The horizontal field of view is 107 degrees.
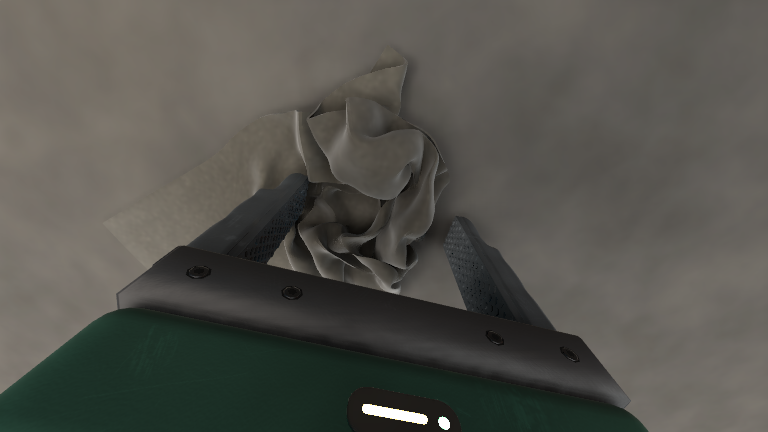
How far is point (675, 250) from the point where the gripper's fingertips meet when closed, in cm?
20.1

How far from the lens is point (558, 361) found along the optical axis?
70 millimetres

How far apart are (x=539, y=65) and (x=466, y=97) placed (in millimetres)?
40

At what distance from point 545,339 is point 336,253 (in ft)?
0.406

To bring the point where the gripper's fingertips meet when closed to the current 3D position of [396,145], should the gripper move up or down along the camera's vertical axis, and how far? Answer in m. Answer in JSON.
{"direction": "up", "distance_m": 0.032}

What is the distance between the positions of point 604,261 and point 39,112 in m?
0.362

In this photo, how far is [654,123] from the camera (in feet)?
0.535

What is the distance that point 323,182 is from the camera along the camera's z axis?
0.571 ft

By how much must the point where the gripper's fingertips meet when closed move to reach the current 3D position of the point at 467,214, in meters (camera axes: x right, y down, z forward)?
(0.057, 0.001, 0.001)

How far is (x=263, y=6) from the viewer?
144 millimetres

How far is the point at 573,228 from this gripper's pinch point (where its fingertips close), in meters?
0.127

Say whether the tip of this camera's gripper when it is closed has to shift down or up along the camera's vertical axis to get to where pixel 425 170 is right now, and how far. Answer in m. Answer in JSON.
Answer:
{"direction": "up", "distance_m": 0.023}

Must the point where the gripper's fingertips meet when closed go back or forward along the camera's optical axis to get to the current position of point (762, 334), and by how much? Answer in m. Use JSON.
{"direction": "forward", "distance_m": 0.035}

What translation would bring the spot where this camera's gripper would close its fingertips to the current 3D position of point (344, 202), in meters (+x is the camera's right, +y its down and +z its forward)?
(-0.022, -0.007, -0.003)

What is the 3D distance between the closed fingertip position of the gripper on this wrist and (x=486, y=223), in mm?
70

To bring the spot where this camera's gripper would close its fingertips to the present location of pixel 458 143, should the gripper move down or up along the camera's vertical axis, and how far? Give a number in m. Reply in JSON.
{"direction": "up", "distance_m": 0.040}

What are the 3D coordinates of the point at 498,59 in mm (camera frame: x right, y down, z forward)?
(60, -82, 152)

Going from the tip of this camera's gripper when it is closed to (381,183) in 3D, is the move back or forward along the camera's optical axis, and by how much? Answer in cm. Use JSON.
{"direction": "back", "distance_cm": 3.9}

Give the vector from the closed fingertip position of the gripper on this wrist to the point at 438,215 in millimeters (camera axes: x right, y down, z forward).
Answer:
(38, 2, 1)

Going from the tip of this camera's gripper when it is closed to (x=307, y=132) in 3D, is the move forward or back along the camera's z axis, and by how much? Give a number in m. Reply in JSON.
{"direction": "back", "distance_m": 0.032}
